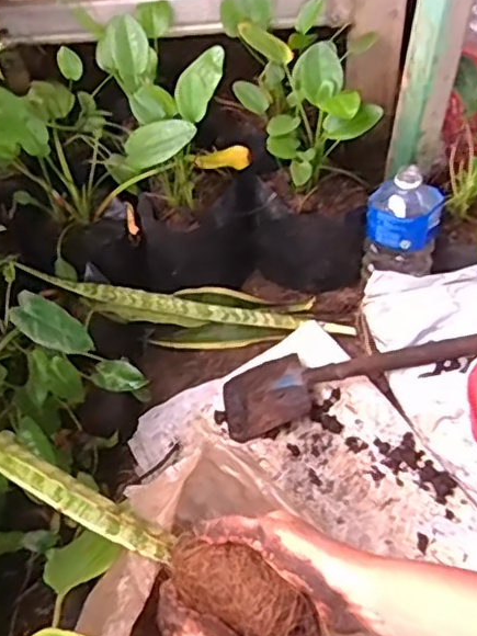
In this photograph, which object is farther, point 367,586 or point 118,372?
point 118,372

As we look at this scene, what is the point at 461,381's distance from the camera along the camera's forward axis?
0.831 m

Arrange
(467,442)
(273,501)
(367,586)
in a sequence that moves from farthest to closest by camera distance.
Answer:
(467,442), (273,501), (367,586)

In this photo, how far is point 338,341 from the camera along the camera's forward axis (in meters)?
0.953

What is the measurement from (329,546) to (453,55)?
627 mm

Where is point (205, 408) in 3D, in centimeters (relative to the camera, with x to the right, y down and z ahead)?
(-4.5, 12.1, 89.6)

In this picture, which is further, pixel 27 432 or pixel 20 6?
pixel 20 6

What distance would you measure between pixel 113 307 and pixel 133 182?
0.185 m

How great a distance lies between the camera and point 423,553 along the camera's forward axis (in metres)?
0.774

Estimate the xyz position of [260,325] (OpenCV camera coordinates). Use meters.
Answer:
(0.030, 0.010, 0.946)

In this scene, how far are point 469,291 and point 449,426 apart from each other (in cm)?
19.2

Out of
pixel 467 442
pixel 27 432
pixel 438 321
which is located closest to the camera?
pixel 27 432

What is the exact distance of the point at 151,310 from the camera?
36.41 inches

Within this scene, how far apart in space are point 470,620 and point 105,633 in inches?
9.69

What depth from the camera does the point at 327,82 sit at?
0.858 m

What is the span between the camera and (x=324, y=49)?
2.819ft

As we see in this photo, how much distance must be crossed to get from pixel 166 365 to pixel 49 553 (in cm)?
33.2

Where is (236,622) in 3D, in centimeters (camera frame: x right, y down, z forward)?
(-0.2, 19.7, 43.8)

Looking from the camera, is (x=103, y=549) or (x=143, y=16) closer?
(x=103, y=549)

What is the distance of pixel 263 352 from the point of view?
3.163ft

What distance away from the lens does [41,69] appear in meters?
1.065

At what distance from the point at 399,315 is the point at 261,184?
266mm

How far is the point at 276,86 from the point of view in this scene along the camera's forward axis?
97.3cm
